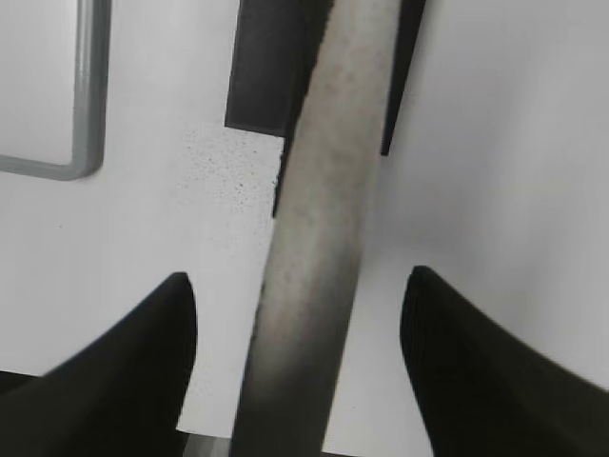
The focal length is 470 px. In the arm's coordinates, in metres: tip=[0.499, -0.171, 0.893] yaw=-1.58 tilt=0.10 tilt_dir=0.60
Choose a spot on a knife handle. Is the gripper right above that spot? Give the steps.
Knife handle: pixel (319, 229)
Spot straight below the gripper: (301, 309)
Gap right in the picture ≈ 0.004 m
Gap up in the picture ≈ 0.035 m
Picture right, in the arm's axes = (cos(yaw), sin(yaw)) = (cos(-1.58), sin(-1.58)) = (-0.009, -1.000)
Picture up, in the arm's axes = (-sin(yaw), cos(yaw)) = (1.000, -0.009)
Move = gap right * picture right + gap up * picture up = 0.004 * (-0.009, -1.000) + 0.035 * (1.000, -0.009) = (0.035, -0.004) m
Target = tip + move = (0.499, -0.171) + (0.035, -0.004) = (0.534, -0.175) m
Distance to move = sqrt(0.035^2 + (-0.004)^2) = 0.035 m
Lined up (within 0.02 m)? 0.035 >= 0.02, so no
